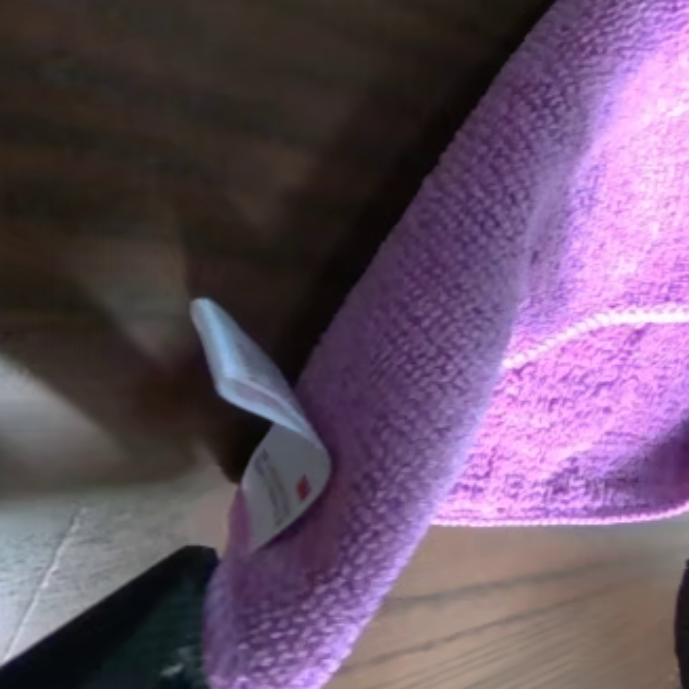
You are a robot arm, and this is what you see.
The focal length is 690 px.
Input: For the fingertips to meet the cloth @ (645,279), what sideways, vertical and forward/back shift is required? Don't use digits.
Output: thirty-nine millimetres to the right, twenty-five millimetres up and fifty-two millimetres forward
